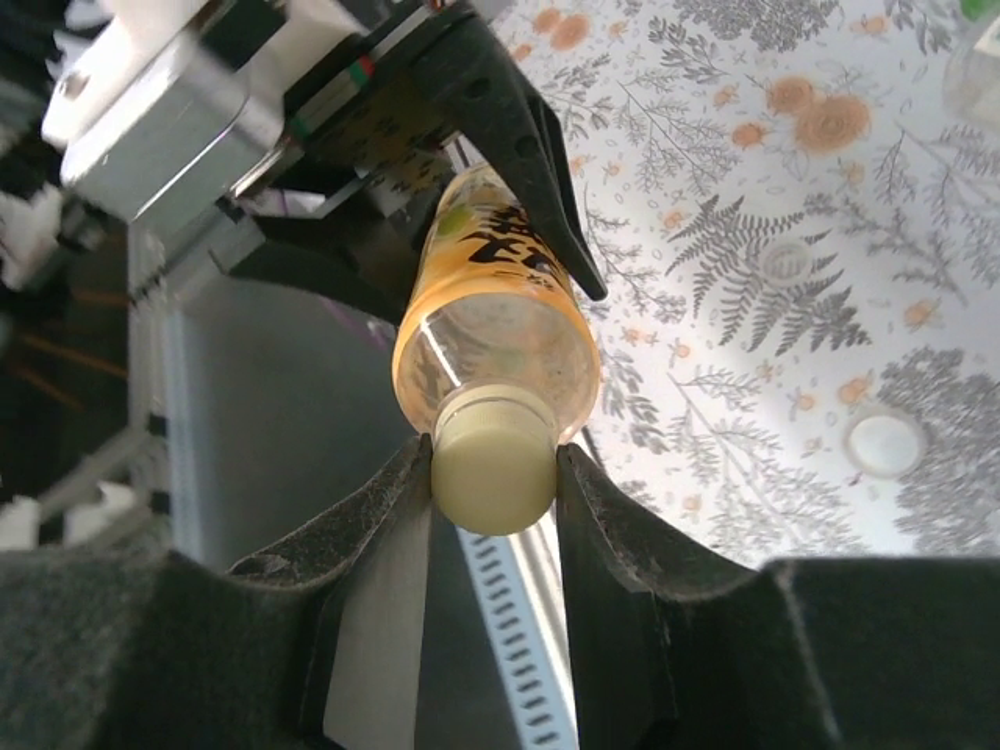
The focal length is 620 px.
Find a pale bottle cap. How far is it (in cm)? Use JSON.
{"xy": [494, 464], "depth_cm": 13.7}
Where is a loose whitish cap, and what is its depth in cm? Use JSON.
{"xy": [885, 444], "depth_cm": 35.4}
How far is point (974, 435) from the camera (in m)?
0.33
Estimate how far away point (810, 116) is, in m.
0.44
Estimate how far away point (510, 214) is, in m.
0.22
